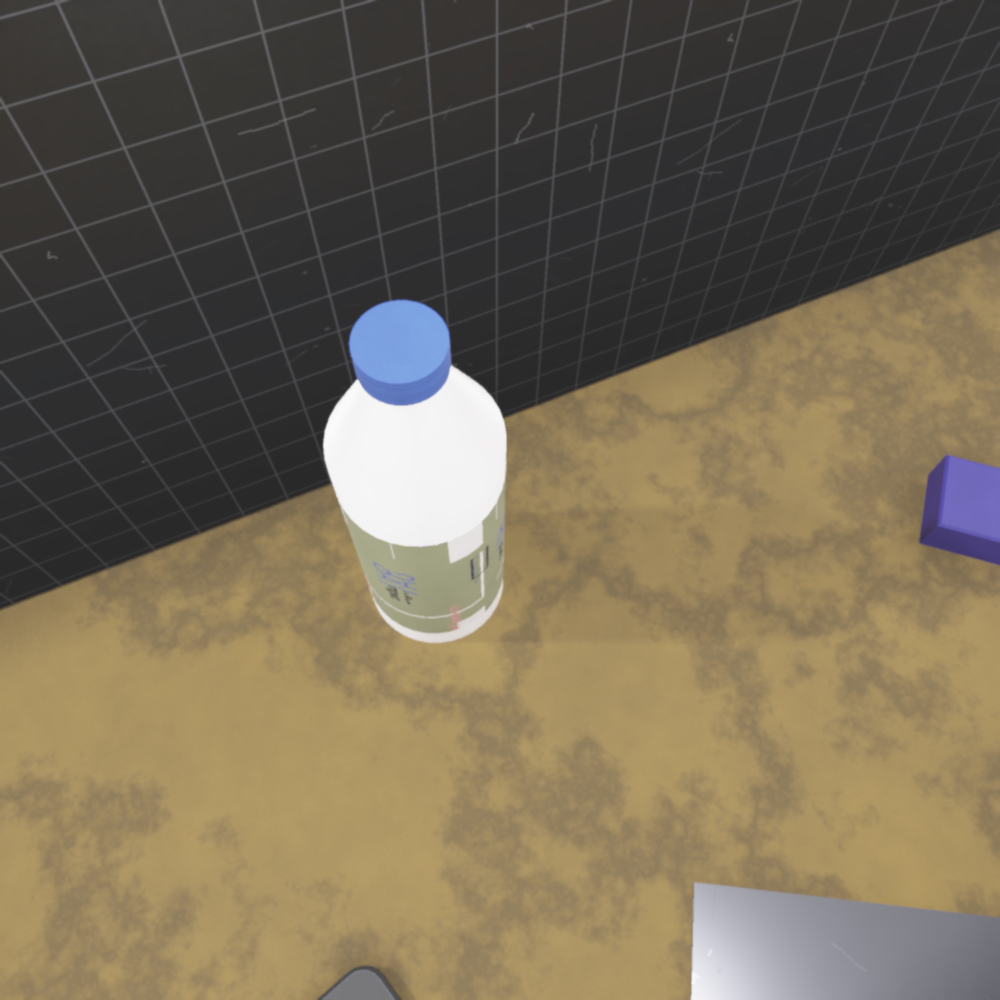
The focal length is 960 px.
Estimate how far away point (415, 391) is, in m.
0.288
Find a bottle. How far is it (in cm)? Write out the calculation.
Location: (420, 475)
Edge pixels: (329, 472), (505, 472)
Apparent size = 505 − 329 = 176 px
True size ≈ 6.2 cm
Depth = focal length × true size ÷ apparent size = 960 × 6.2 ÷ 176 = 33.8 cm
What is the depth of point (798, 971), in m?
0.400
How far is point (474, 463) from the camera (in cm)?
32.7
